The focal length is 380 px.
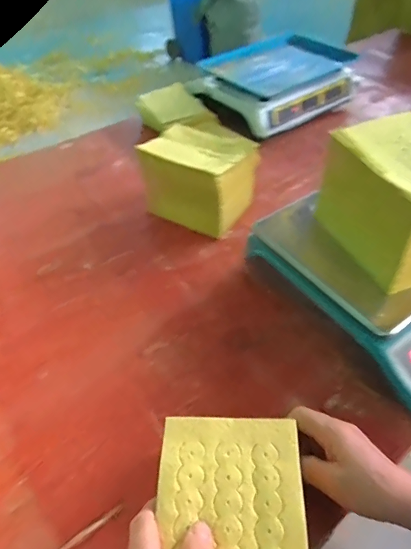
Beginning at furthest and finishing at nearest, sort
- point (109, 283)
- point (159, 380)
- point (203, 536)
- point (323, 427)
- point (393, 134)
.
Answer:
point (109, 283)
point (159, 380)
point (393, 134)
point (323, 427)
point (203, 536)

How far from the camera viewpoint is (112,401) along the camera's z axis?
47.2 centimetres

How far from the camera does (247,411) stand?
48.2 centimetres

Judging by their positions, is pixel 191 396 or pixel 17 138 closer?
pixel 191 396

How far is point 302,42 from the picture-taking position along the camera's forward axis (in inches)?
34.90

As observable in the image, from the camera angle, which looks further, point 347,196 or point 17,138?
point 17,138

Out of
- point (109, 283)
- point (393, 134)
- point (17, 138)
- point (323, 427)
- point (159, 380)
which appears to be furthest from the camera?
point (17, 138)

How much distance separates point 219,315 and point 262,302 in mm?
65

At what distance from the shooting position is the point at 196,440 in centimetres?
33.5

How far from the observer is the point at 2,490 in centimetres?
41.5

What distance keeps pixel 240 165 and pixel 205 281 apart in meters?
0.193

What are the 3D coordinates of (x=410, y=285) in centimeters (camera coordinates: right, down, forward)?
(23.0, 1.2, 43.0)

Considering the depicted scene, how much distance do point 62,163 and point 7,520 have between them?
0.649 m

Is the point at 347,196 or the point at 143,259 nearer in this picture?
the point at 347,196

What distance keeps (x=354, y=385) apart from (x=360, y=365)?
0.085 feet

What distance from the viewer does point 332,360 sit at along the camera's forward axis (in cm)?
49.8

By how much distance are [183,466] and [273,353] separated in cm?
22.8

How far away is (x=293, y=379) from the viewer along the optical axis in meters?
0.499

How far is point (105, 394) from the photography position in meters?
0.479

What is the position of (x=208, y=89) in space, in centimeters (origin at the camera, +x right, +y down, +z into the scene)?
(0.7, -41.4, 85.9)

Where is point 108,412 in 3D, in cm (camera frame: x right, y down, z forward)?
(-11.7, 16.6, 46.4)

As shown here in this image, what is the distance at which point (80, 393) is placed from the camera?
47.9 cm

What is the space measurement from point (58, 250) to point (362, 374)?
19.83 inches
